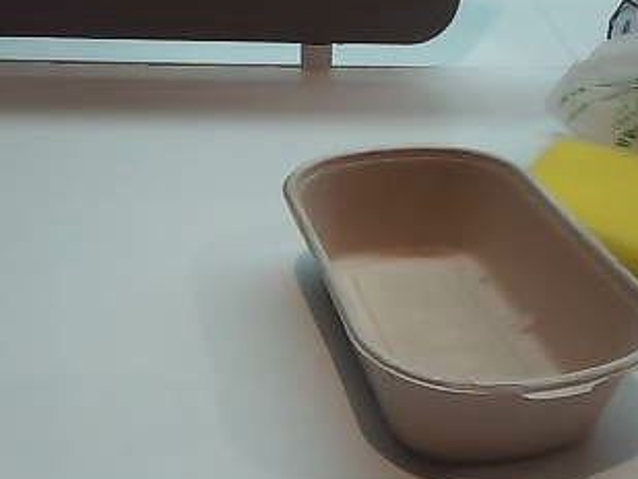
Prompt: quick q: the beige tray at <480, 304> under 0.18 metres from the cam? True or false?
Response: false

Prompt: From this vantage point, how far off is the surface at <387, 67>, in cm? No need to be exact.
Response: Somewhere near 71 centimetres.

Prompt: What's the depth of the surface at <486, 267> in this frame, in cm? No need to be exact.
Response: Roughly 44 centimetres from the viewpoint.

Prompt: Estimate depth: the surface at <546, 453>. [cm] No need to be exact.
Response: 33 centimetres from the camera.

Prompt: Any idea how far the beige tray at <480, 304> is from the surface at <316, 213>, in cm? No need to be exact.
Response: Somewhere around 8 centimetres.

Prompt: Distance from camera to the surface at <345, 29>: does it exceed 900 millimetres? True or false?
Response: false

